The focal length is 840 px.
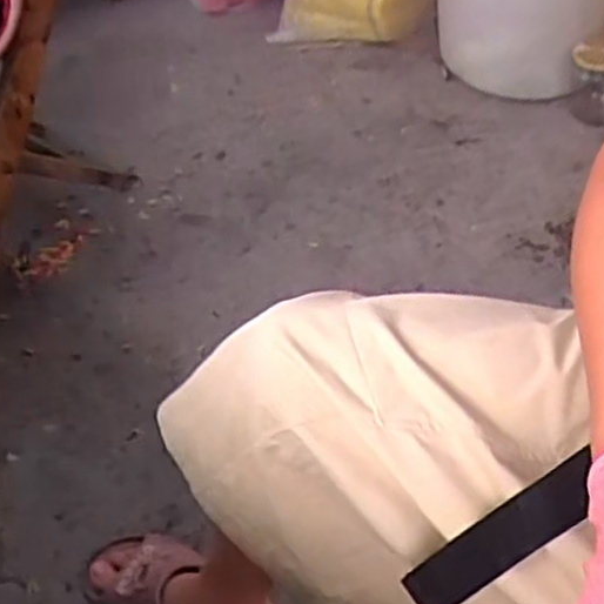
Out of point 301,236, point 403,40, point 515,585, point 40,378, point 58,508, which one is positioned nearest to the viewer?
point 515,585

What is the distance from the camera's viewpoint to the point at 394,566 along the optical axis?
2.138 feet

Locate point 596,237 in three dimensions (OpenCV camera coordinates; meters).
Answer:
(0.140, -0.030, 0.392)

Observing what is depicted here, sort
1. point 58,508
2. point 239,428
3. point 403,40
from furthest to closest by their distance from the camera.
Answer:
point 403,40 > point 58,508 > point 239,428

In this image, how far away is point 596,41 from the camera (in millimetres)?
1274

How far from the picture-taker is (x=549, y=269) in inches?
46.06

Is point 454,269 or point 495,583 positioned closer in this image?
point 495,583

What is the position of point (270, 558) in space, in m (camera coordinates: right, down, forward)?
(-0.026, 0.221, 0.730)

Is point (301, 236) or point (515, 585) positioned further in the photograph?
point (301, 236)

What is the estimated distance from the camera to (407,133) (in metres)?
1.36

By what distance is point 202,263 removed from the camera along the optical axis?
123.0cm

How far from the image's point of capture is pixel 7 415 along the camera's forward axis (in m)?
1.13

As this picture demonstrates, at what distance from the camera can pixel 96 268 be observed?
1.26 meters

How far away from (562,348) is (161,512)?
0.61 m

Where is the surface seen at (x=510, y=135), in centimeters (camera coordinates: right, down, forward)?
(34.4, -27.4, 136.2)

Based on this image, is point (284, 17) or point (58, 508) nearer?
point (58, 508)

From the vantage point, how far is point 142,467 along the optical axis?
3.433 feet

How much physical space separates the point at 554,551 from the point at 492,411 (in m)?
0.09

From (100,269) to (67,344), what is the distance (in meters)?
0.14

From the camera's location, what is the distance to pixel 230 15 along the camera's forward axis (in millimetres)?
1560

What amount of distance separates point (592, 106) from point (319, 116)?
0.46m

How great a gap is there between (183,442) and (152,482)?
33.3cm

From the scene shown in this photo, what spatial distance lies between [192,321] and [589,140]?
0.69 metres
